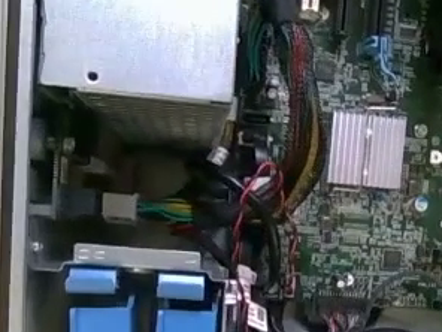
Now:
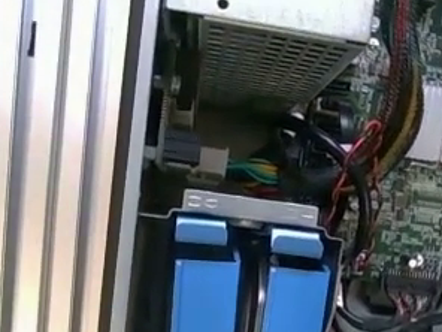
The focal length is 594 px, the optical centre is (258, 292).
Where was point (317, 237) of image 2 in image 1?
[201, 280]
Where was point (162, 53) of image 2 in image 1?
[52, 117]
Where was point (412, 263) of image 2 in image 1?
[341, 284]
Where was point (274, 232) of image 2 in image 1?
[160, 278]
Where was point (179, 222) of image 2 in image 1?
[72, 273]
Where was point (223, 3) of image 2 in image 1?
[92, 76]
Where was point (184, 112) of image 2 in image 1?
[86, 165]
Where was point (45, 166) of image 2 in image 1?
out of view
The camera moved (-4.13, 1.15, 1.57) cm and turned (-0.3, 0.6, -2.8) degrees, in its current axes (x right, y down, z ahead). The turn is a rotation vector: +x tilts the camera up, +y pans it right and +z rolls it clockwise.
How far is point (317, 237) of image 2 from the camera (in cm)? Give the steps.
In image 1: (201, 280)
Lens distortion: small
Corrected for the turn = (201, 280) rotated by (0.3, -0.6, 2.8) degrees = (195, 274)
Disparity in x = 195 − 317 = -122 px
Pixels from centre = 195 − 258 = -63 px
Depth = (focal length × move right − pixels from centre × move ahead) ÷ disparity = (594 × (-4.13) − (-63) × 1.57) ÷ (-122) = (-2453.22 − (-98.91)) ÷ (-122) = -2354.31 ÷ (-122) = 19.3 cm
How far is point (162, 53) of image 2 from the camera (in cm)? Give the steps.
In image 1: (52, 117)
Lens distortion: small
Corrected for the turn = (52, 117) rotated by (0.3, -0.6, 2.8) degrees = (54, 103)
Disparity in x = 54 − 162 = -108 px
Pixels from centre = 54 − 258 = -204 px
Depth = (focal length × move right − pixels from centre × move ahead) ÷ disparity = (594 × (-4.13) − (-204) × 1.57) ÷ (-108) = (-2453.22 − (-320.28)) ÷ (-108) = -2132.94 ÷ (-108) = 19.7 cm
